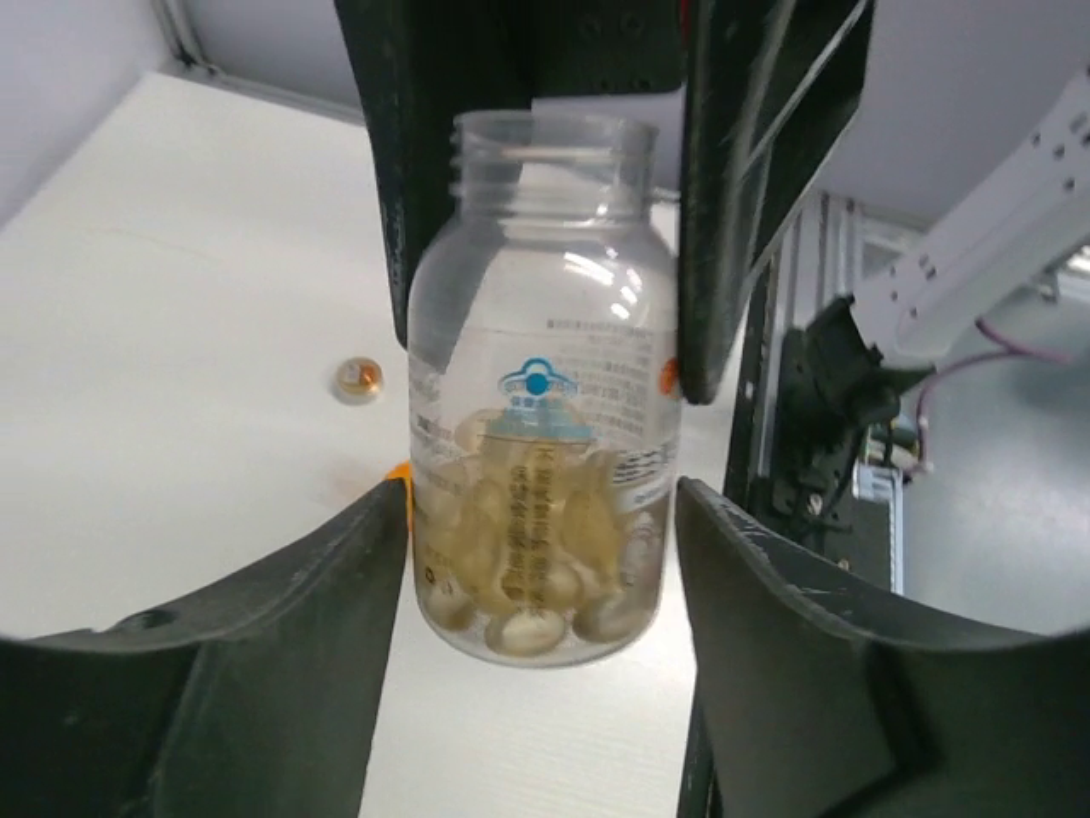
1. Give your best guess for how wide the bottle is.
4.6 cm
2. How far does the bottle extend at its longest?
9.3 cm
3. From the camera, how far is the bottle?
10.7 cm
